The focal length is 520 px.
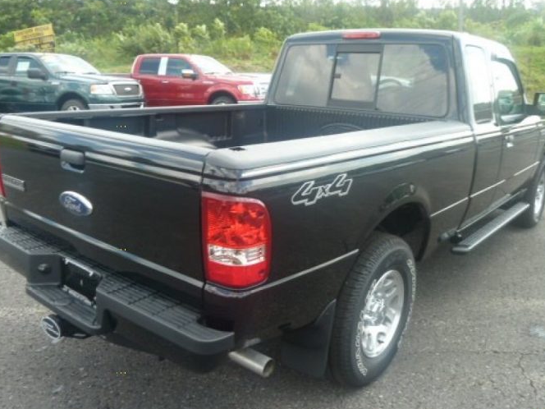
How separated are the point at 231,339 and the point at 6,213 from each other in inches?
76.9

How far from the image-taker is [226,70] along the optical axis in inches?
575

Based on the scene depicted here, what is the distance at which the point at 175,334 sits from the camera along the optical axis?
2091 millimetres

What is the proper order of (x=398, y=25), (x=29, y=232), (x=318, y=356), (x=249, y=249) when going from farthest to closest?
(x=398, y=25) → (x=29, y=232) → (x=318, y=356) → (x=249, y=249)

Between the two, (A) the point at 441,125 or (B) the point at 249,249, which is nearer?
(B) the point at 249,249

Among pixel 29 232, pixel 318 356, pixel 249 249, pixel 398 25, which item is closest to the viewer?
pixel 249 249

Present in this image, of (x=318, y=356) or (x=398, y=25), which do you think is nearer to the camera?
(x=318, y=356)

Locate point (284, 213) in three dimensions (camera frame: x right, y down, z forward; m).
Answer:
(0.05, 0.04, 2.13)

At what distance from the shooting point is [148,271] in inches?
92.9

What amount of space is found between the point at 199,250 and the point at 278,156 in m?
0.50

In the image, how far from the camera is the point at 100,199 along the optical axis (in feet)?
8.10

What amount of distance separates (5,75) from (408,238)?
12261 millimetres

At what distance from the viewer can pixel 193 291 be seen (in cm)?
219

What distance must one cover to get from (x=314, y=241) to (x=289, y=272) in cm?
19

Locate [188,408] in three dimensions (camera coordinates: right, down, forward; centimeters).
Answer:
(-43, 105, 269)

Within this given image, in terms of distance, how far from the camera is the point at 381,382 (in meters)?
2.95

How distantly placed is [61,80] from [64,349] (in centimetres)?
1011

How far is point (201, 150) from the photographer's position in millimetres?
2094

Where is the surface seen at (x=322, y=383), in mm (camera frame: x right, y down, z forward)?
(282, 1000, 2914)

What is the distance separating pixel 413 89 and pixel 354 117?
0.50 meters

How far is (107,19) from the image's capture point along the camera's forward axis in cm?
3469

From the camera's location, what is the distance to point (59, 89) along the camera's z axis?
39.2 ft

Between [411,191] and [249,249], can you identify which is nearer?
[249,249]
